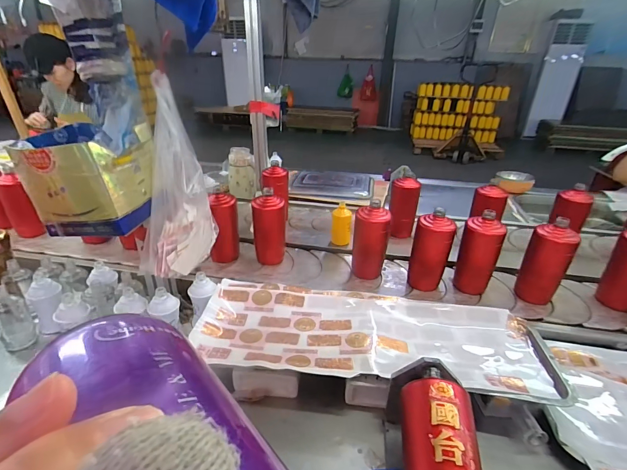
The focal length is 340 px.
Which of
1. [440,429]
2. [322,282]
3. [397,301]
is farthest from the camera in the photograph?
[322,282]

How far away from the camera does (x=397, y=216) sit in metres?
1.00

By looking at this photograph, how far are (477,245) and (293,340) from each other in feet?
1.49

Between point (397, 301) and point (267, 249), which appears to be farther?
point (267, 249)

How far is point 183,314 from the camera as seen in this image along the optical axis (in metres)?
0.72

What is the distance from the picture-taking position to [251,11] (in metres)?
0.99

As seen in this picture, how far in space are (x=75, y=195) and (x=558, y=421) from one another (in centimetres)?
76.5

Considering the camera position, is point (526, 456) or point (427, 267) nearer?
point (526, 456)

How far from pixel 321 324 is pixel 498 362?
0.31 m

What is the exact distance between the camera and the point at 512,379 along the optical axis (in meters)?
0.55

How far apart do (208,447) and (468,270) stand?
0.82 meters

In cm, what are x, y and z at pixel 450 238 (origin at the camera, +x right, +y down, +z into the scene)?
(29.2, 0.9, 72.1)

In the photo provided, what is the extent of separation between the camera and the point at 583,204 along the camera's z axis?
2.895 feet

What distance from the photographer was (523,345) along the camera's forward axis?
599mm

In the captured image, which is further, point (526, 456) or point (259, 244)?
point (259, 244)

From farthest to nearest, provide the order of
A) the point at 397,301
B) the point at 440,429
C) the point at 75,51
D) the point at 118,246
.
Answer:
1. the point at 118,246
2. the point at 397,301
3. the point at 75,51
4. the point at 440,429

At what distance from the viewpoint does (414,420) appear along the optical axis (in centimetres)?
40.1

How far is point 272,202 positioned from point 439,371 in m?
0.52

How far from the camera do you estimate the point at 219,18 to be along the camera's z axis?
3.469 feet

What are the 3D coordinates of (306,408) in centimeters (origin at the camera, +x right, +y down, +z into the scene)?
(-1.2, 28.6, 55.5)

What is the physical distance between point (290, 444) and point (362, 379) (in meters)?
0.14

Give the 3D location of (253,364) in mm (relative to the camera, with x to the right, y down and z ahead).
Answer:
(-94, 203, 529)

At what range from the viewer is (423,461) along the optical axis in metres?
0.36
